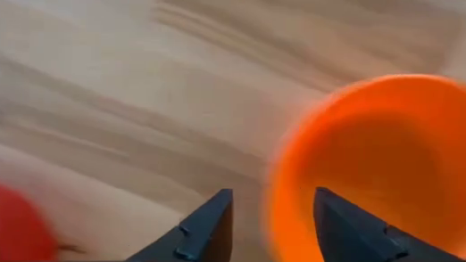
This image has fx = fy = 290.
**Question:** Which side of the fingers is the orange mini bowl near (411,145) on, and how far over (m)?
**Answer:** right by 0.080

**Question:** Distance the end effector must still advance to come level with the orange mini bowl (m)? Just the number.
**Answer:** 0.057

